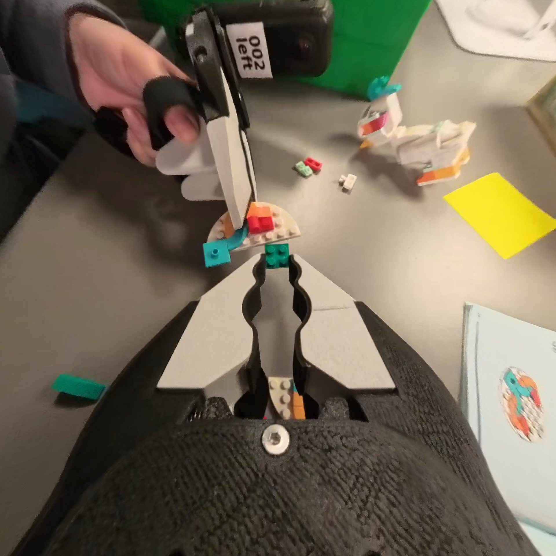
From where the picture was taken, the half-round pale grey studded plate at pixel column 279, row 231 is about 152 mm away.
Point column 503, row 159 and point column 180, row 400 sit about 370 mm from each other.
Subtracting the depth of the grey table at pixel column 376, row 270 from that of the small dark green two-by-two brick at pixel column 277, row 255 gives -39 mm.
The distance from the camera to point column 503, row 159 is 255 mm.
